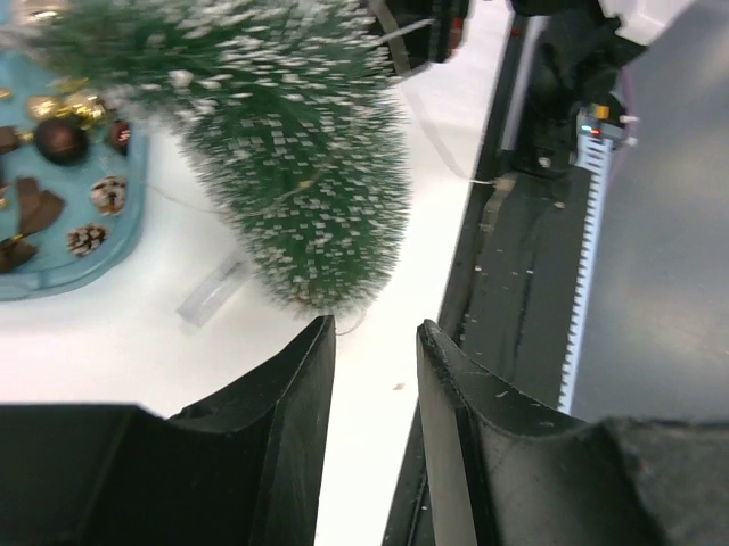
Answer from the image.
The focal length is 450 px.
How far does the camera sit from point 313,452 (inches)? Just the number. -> 3.7
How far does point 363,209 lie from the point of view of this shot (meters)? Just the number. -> 0.197
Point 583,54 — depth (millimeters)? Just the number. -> 407
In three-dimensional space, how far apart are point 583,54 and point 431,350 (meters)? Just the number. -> 0.412
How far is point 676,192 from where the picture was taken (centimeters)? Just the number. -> 53.6
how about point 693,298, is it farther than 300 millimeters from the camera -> yes
